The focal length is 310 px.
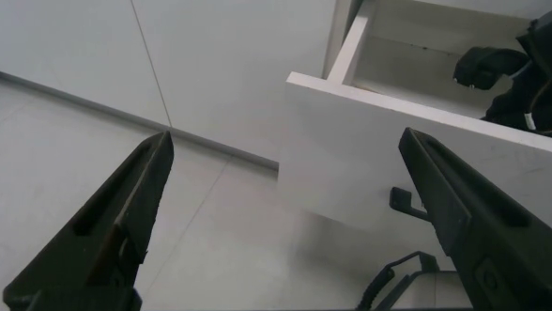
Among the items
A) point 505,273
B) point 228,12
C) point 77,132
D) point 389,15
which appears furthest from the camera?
point 77,132

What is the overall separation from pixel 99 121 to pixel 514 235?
1.10 meters

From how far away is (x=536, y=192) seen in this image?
290 mm

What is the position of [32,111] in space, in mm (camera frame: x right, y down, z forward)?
(-807, -146, 990)

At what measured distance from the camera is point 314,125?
1.073 ft

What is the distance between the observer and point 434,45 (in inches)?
25.77

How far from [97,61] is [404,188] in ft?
2.49

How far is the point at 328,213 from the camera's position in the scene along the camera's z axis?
0.44 m

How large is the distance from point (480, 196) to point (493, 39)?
665 mm

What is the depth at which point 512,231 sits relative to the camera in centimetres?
8.1

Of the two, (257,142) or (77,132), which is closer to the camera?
(257,142)

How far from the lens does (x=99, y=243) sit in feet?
0.24

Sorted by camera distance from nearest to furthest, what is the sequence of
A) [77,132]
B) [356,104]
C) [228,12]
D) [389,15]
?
[356,104] < [228,12] < [389,15] < [77,132]

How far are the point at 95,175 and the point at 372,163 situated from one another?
2.633 feet

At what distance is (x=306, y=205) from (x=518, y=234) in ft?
1.21

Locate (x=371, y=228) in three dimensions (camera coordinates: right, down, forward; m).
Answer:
(0.128, 0.099, 0.428)

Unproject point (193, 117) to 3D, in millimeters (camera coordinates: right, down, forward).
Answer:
(-210, -96, 779)

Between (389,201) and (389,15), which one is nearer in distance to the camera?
(389,201)

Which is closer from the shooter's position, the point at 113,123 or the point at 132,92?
the point at 132,92

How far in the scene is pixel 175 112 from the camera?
789 millimetres

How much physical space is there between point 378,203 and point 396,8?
44.1 cm

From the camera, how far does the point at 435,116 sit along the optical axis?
27.6 cm

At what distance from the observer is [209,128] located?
2.579 ft
